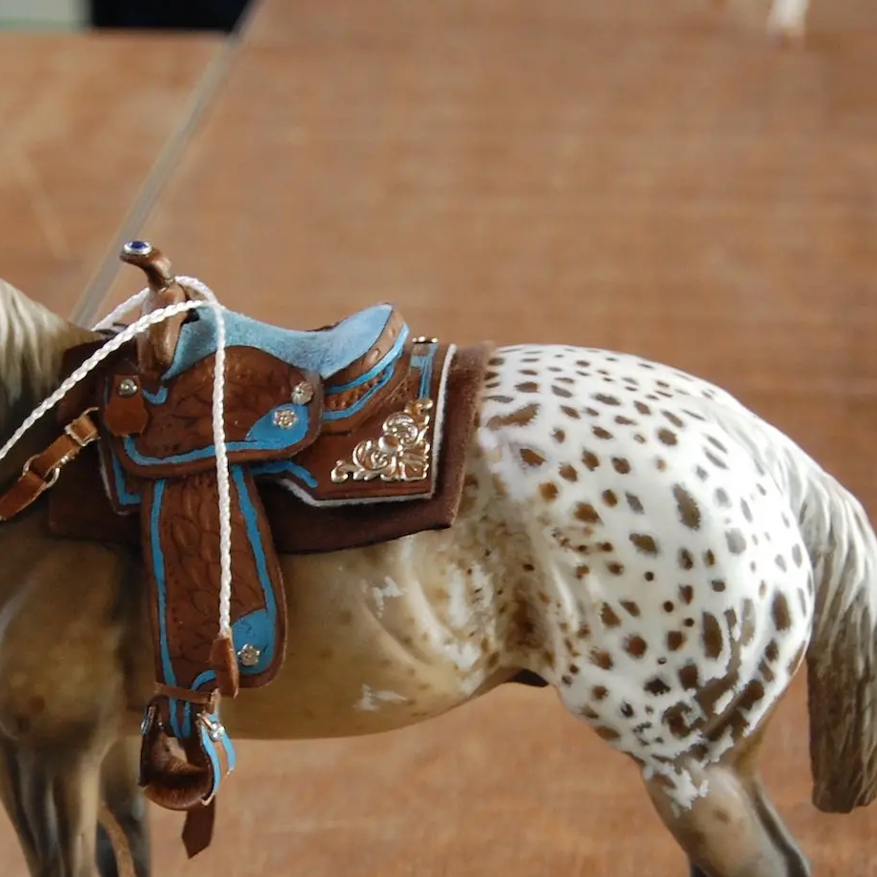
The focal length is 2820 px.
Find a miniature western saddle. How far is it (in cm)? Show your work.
Position in the image: (286, 493)
Endpoints: (141, 782), (368, 308)
Apparent span = sqrt((368 - 141)^2 + (782 - 308)^2) = 526 px
Real span: about 11.7 cm
Distance = focal length * real span / apparent span = 2820 * 11.7 / 526 = 62.7 cm
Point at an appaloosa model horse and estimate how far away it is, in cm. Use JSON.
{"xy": [409, 628], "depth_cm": 63.7}
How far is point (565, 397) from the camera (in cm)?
63.6
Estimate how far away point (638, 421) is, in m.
0.63
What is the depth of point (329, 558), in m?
0.63
